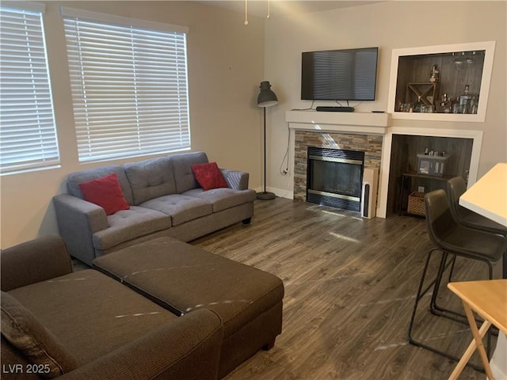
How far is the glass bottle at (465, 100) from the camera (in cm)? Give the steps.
Endpoints: (465, 85), (466, 113)
Physical size ≈ 32.8 cm
Size in the image = √((466 - 465)² + (113 - 85)²) = 28 px
Focal length ≈ 370 px
Depth = focal length · physical size / size in the image = 370 · 32.8 / 28 = 433.4 cm
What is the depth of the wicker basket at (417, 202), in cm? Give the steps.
Endpoints: (416, 191), (416, 215)
Physical size ≈ 31.4 cm
Size in the image = 215 - 191 = 24 px
Depth = focal length · physical size / size in the image = 370 · 31.4 / 24 = 484.1 cm
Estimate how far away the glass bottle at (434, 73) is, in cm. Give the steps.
Endpoints: (436, 64), (432, 82)
Physical size ≈ 22.3 cm
Size in the image = √((436 - 432)² + (82 - 64)²) = 18 px
Depth = focal length · physical size / size in the image = 370 · 22.3 / 18 = 458.4 cm
